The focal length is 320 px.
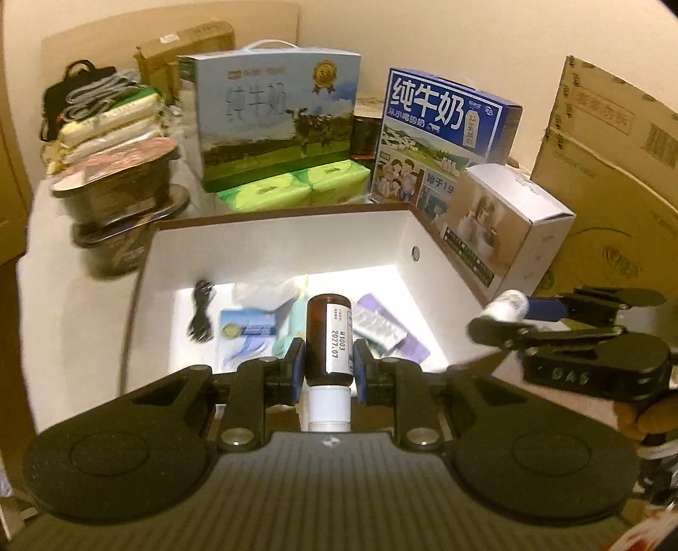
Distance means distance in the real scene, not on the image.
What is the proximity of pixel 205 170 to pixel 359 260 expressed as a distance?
26.1 centimetres

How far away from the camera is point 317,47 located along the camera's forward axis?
1.382 meters

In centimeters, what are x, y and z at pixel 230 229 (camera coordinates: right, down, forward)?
(-12.2, -4.9, 37.3)

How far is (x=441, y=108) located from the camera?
0.438 metres

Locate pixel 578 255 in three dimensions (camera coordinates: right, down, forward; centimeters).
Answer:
(38.2, -2.2, 37.8)

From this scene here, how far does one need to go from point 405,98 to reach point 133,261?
1.716ft

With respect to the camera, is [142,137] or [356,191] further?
[142,137]

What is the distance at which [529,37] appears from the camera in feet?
2.021

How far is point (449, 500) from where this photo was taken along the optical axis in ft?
0.135

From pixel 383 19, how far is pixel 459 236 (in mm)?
1164

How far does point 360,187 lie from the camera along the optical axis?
55.2cm

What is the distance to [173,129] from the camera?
912 millimetres

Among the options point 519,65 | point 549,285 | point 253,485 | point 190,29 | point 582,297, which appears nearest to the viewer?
point 253,485

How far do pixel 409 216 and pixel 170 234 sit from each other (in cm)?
31.7

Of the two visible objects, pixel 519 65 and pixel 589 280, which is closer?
pixel 589 280

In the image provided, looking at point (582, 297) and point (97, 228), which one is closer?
point (582, 297)

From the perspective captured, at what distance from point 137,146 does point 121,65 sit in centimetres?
103.7

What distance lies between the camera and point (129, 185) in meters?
0.363

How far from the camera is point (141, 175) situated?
14.51 inches

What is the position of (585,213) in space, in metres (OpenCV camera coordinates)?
(0.374, -0.081, 0.347)

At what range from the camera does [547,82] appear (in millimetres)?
647

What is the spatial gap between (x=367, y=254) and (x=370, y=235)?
0.034 m

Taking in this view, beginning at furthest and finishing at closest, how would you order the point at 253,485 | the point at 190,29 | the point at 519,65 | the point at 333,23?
1. the point at 333,23
2. the point at 190,29
3. the point at 519,65
4. the point at 253,485
